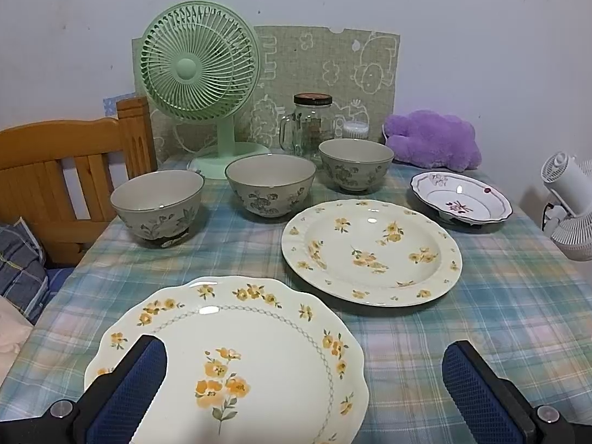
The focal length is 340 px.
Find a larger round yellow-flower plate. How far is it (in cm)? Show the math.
Pixel: (373, 250)
Edge pixels: (281, 237), (462, 268)
Span in the image = √((462 - 281)² + (268 - 237)²) = 184 px
Actual span ≈ 20.2 cm
Distance from the camera = focal length · actual span / span in the image = 340 · 20.2 / 184 = 37.3 cm
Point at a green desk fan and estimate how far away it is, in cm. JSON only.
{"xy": [199, 80], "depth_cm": 45.3}
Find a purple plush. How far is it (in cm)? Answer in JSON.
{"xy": [433, 137], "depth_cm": 63.8}
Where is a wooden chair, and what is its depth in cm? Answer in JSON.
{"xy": [44, 167], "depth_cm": 69.7}
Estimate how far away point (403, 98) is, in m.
0.676
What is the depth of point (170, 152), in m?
0.738
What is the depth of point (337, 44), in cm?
61.3
